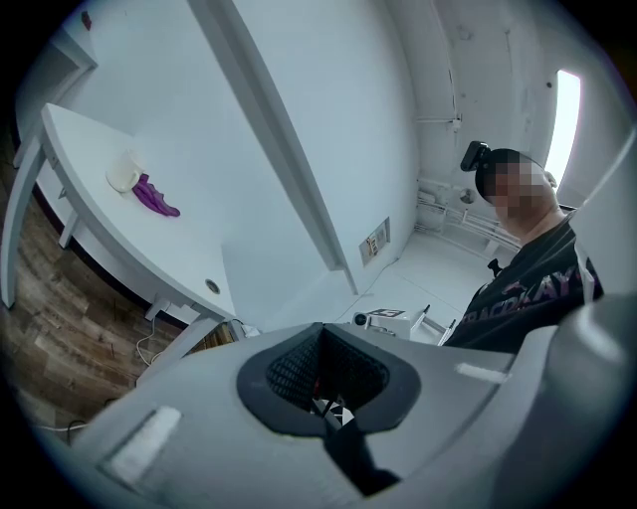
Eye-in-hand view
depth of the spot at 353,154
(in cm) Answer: 97.1 centimetres
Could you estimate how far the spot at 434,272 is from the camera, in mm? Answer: 1878 millimetres
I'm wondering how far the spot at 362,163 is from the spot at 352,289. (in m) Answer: 1.471 metres
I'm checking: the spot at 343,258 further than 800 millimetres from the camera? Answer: Yep
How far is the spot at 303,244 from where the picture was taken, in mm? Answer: 1230 millimetres
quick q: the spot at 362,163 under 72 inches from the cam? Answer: Yep
